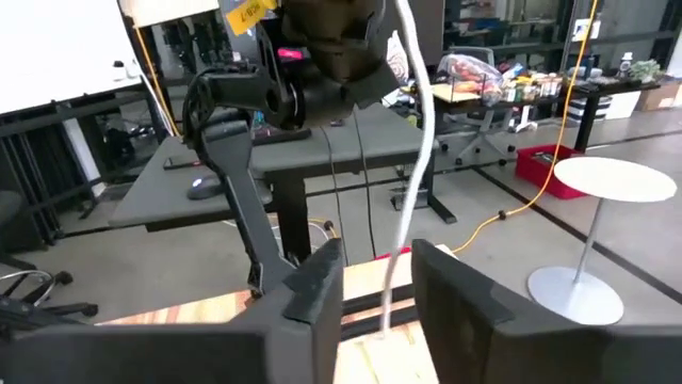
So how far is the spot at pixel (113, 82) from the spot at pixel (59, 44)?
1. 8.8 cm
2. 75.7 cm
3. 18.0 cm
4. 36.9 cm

4.

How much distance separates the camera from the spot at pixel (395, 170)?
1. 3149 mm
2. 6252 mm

1.

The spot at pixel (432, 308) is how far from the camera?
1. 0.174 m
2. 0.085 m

2.

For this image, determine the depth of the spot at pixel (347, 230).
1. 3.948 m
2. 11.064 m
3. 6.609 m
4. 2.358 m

4.

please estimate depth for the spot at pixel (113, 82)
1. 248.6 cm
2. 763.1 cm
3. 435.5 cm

1.

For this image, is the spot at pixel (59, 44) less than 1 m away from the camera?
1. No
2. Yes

1.

